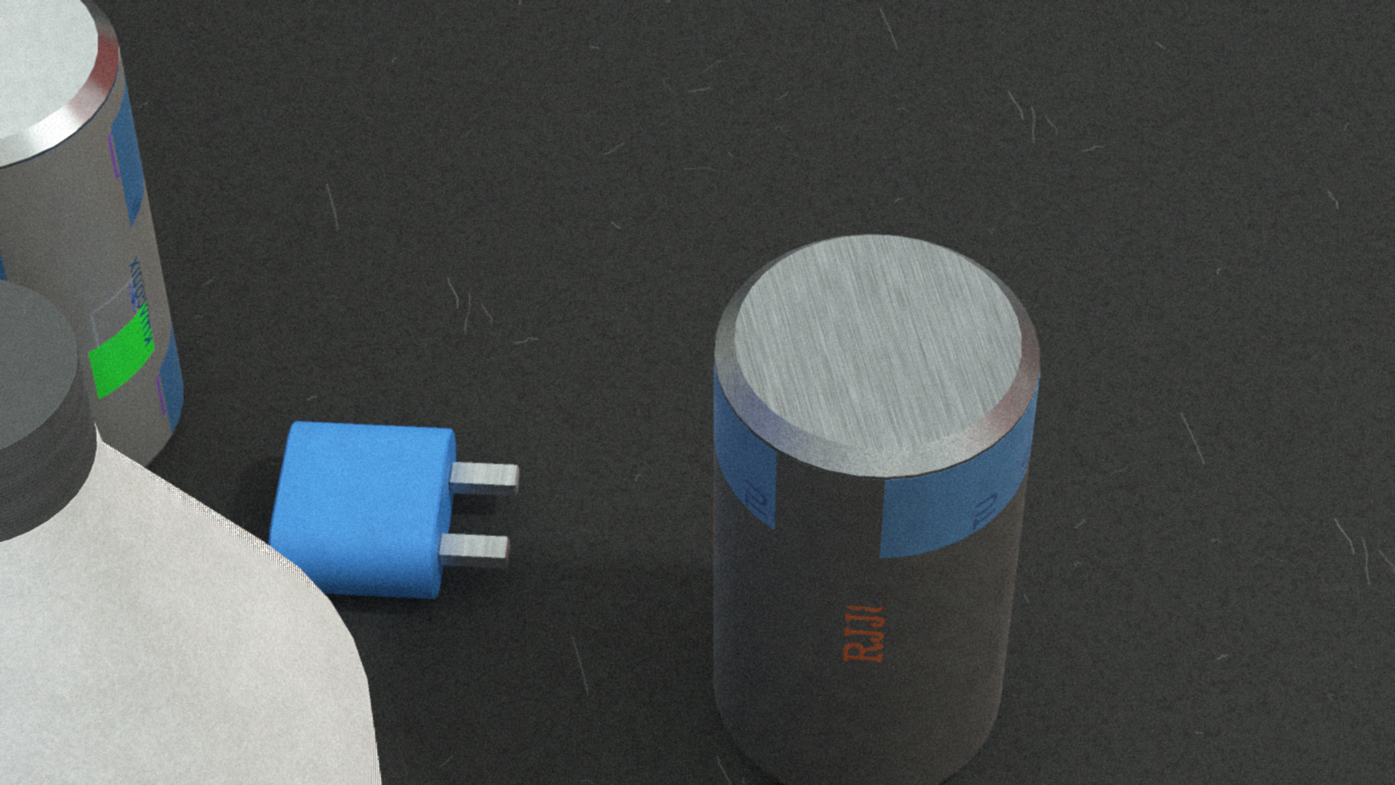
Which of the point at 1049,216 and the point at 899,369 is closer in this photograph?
the point at 899,369

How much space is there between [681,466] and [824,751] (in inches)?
4.22

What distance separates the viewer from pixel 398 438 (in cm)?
75.0

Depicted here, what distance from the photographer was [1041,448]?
30.49 inches

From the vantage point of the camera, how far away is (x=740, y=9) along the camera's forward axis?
880 mm

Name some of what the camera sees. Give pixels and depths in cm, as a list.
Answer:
- charger [380, 508]: 73.5 cm

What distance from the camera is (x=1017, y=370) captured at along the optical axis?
62.9 cm

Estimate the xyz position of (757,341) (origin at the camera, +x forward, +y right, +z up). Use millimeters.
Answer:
(634, 12, 10)

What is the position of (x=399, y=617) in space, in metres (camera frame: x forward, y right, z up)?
(0.741, -0.070, -0.053)

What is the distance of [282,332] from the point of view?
801 millimetres

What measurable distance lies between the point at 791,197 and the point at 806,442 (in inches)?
8.76

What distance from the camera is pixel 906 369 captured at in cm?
62.9

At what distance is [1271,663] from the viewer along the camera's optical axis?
73.1cm

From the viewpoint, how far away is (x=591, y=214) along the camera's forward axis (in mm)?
828

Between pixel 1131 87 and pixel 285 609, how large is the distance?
47.8cm

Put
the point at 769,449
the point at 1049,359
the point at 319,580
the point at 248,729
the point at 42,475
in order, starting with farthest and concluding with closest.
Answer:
the point at 1049,359, the point at 319,580, the point at 769,449, the point at 248,729, the point at 42,475

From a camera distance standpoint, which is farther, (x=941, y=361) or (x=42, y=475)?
(x=941, y=361)

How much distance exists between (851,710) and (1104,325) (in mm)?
168
